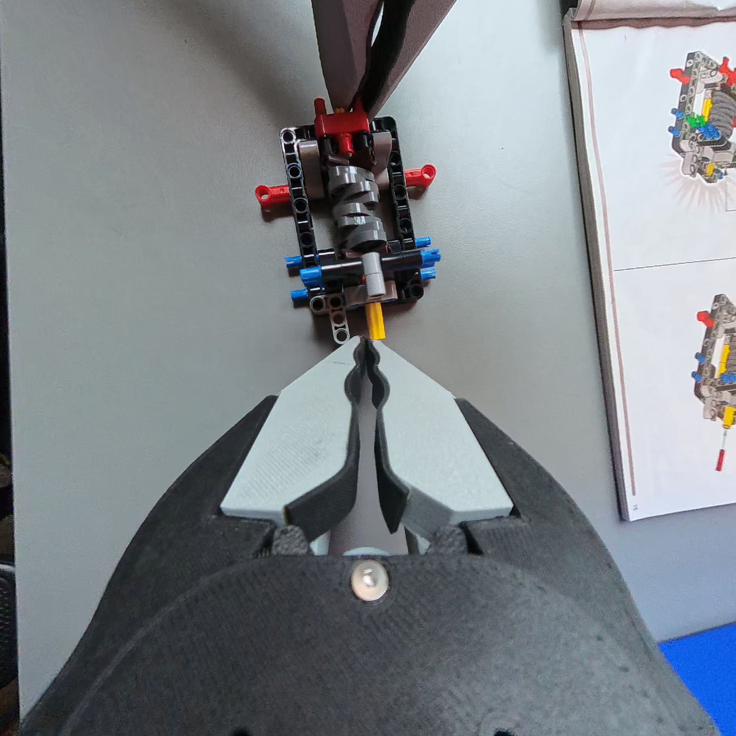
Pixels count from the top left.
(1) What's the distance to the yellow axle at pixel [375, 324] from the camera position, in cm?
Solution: 14
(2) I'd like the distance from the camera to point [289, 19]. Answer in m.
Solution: 0.15
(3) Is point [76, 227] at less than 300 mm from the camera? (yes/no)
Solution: yes
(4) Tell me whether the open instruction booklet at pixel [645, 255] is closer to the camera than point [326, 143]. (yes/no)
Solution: no
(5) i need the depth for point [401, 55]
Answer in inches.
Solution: 5
